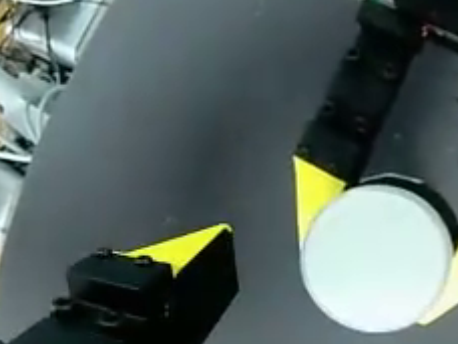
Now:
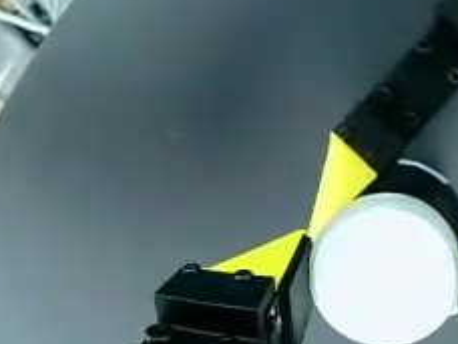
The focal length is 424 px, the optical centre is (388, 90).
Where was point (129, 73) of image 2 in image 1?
[113, 167]
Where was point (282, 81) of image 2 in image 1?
[255, 138]
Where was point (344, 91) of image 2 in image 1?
hidden
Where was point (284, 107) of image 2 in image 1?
[262, 162]
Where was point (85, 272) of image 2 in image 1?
out of view
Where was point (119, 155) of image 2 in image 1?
[121, 246]
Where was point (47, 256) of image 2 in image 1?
out of view
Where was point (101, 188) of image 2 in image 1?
hidden
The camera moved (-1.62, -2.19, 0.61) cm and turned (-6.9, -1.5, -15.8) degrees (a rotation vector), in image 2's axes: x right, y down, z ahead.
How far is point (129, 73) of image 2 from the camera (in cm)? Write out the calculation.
Match in image 1: (113, 167)
Lens distortion: too large to triangulate
Depth ≈ 30.8 cm
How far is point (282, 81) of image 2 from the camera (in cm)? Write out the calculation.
Match in image 1: (255, 138)
Lens distortion: too large to triangulate
Depth ≈ 31.1 cm
